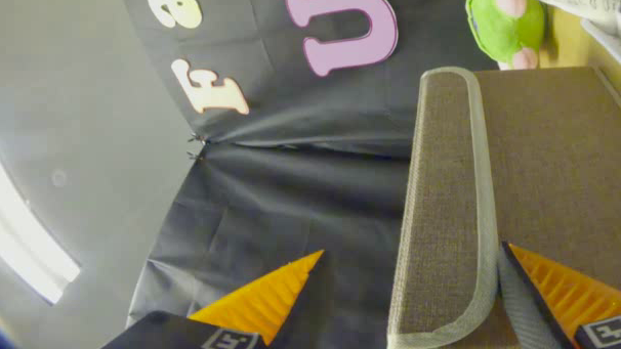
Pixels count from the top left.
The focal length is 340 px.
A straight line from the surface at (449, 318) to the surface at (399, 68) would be ninety-three centimetres long.
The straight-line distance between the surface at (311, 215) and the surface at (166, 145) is one hundred one centimetres.
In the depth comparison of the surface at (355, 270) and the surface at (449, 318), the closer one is the surface at (449, 318).
